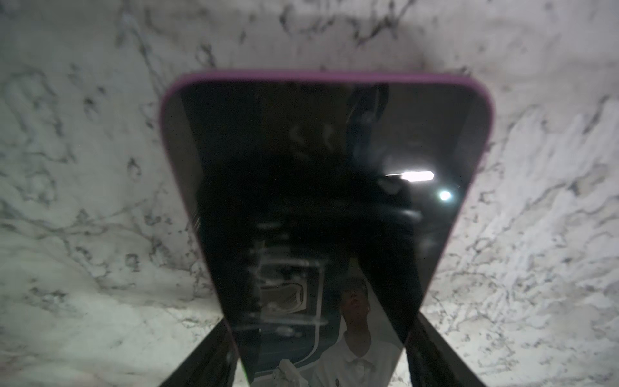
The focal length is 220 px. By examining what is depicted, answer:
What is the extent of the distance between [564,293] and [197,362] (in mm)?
145

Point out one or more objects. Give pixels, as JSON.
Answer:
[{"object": "phone", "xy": [318, 160]}]

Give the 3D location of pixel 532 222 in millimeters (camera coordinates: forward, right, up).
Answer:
(76, 76, -8)

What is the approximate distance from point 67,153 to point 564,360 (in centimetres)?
23.6

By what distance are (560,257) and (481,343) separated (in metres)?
0.055

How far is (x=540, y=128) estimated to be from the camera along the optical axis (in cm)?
6.2

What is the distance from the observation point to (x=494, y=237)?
0.079 metres

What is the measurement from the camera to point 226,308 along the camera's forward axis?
0.278ft

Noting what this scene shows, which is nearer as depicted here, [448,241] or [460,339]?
[448,241]

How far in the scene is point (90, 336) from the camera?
10.9 centimetres

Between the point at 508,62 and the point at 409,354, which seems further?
the point at 409,354

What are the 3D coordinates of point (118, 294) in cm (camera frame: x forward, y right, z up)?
(9.5, -8.8, -3.9)

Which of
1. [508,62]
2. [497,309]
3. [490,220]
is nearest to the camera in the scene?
[508,62]

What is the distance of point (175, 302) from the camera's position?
9.7 cm

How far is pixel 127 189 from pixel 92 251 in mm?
35

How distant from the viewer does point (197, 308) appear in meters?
0.099

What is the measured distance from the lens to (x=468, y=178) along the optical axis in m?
0.067

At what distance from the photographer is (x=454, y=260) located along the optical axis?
0.085m
